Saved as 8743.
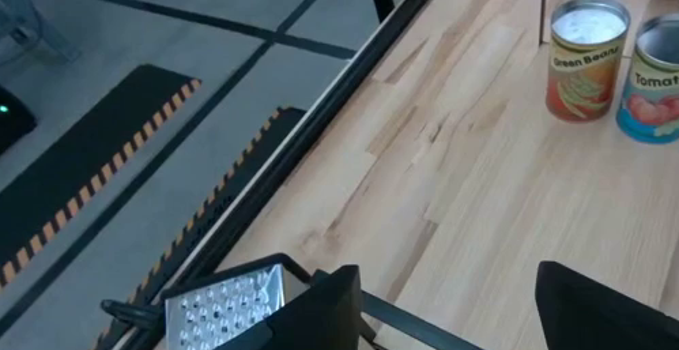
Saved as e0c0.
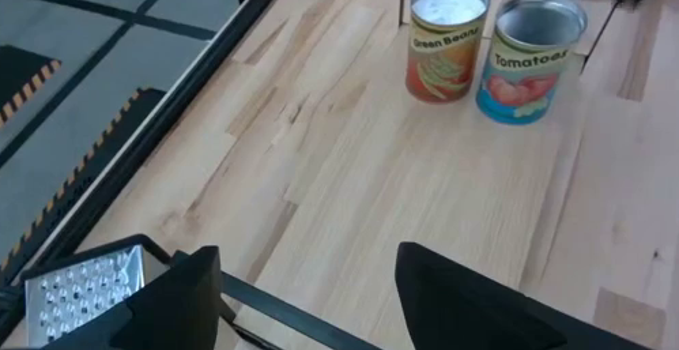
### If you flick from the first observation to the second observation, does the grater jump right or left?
left

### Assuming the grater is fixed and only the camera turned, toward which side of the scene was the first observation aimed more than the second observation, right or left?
left

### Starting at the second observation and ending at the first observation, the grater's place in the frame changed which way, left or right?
right

